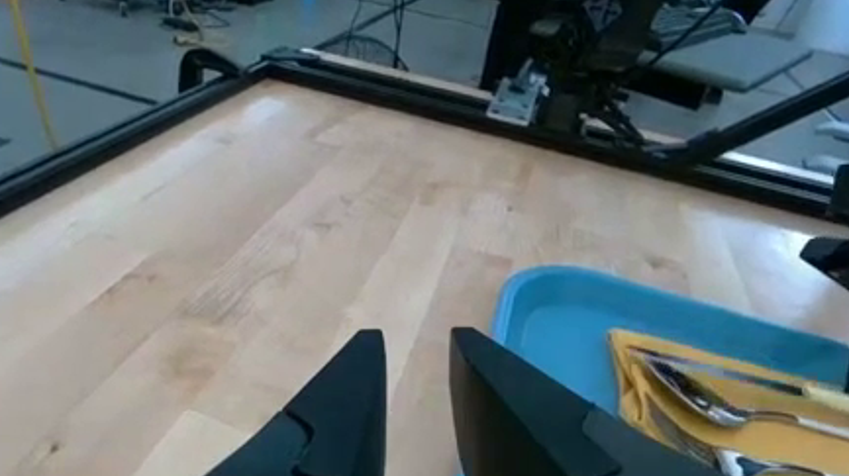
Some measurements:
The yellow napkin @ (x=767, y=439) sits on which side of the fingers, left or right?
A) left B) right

B) right

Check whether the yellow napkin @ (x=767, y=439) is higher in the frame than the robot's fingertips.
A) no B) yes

A) no

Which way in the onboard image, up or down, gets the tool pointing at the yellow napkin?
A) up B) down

B) down

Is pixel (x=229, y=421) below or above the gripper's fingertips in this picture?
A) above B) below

B) below

